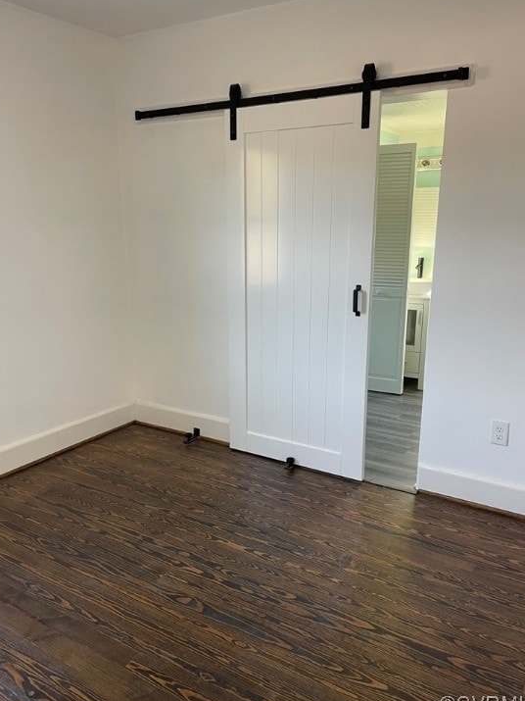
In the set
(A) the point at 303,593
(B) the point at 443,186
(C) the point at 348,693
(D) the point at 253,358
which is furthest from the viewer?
(D) the point at 253,358

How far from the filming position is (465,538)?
2406 millimetres

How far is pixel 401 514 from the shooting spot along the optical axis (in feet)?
8.58

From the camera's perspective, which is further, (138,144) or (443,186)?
(138,144)

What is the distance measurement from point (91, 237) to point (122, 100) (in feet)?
3.12

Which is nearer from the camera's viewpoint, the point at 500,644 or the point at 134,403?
the point at 500,644

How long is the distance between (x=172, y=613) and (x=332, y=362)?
5.06 ft

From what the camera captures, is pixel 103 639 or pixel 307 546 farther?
pixel 307 546

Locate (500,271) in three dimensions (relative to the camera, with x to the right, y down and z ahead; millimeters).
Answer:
(1149, -384, 2424)

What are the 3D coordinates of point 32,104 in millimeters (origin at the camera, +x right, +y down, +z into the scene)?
(-1318, -1412, 2896)

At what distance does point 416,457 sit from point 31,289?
2628mm

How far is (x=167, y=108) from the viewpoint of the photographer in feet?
10.5

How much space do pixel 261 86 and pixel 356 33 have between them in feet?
1.90

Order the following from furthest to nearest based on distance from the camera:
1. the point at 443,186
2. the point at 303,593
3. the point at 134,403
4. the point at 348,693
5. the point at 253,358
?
the point at 134,403
the point at 253,358
the point at 443,186
the point at 303,593
the point at 348,693

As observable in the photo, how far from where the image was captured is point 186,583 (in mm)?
2094

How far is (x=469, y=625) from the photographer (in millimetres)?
1879

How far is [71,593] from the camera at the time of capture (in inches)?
80.5

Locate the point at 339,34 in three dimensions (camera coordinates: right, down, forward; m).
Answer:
(0.39, -1.61, 2.57)

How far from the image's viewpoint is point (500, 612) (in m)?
1.95

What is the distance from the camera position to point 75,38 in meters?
3.07

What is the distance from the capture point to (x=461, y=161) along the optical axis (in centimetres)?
243

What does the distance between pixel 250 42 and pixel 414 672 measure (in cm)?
307

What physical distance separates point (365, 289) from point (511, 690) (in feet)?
5.94
